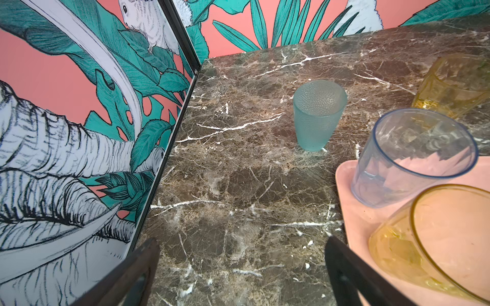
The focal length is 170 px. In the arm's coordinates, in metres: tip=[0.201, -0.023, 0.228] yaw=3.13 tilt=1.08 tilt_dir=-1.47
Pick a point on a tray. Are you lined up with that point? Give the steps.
Tray: at (363, 218)
Going straight down, the gripper lands at: (267, 263)
Gap right in the image ≈ 0.157 m
Gap up in the image ≈ 0.054 m
Image right, in the arm's axes = (cos(yaw), sin(yaw)) = (cos(3.13), sin(3.13)) = (-1.000, 0.012)
Image up, in the arm's axes = (-sin(yaw), cos(yaw)) = (-0.012, -1.000)
Move = gap right × image right + gap up × image up = 0.157 × (-1.000, 0.012) + 0.054 × (-0.012, -1.000) = (-0.158, -0.052) m
New position = tip + move = (0.201, -0.023) + (-0.158, -0.052) = (0.043, -0.075) m
Distance to move = √((-0.158)² + (-0.052)²) = 0.166 m
Lined up (within 0.02 m)? 0.166 ≥ 0.02, so no
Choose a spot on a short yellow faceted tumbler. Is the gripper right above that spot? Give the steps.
Short yellow faceted tumbler: at (411, 244)
Going straight down, the gripper lands at: (267, 263)
Gap right in the image ≈ 0.133 m
Gap up in the image ≈ 0.006 m
Image right, in the arm's axes = (cos(yaw), sin(yaw)) = (cos(3.13), sin(3.13)) = (-1.000, 0.012)
Image up, in the arm's axes = (-sin(yaw), cos(yaw)) = (-0.012, -1.000)
Move = gap right × image right + gap up × image up = 0.133 × (-1.000, 0.012) + 0.006 × (-0.012, -1.000) = (-0.133, -0.004) m
New position = tip + move = (0.201, -0.023) + (-0.133, -0.004) = (0.068, -0.027) m
Distance to move = √((-0.133)² + (-0.004)²) = 0.133 m
Lined up (within 0.02 m)? 0.133 ≥ 0.02, so no
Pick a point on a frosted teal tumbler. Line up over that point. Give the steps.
Frosted teal tumbler: at (320, 97)
Going straight down, the gripper lands at: (267, 263)
Gap right in the image ≈ 0.115 m
Gap up in the image ≈ 0.205 m
Image right, in the arm's axes = (cos(yaw), sin(yaw)) = (cos(3.13), sin(3.13)) = (-1.000, 0.012)
Image up, in the arm's axes = (-sin(yaw), cos(yaw)) = (-0.012, -1.000)
Move = gap right × image right + gap up × image up = 0.115 × (-1.000, 0.012) + 0.205 × (-0.012, -1.000) = (-0.117, -0.204) m
New position = tip + move = (0.201, -0.023) + (-0.117, -0.204) = (0.084, -0.227) m
Distance to move = √((-0.117)² + (-0.204)²) = 0.235 m
Lined up to begin with (within 0.02 m)? 0.235 ≥ 0.02, so no
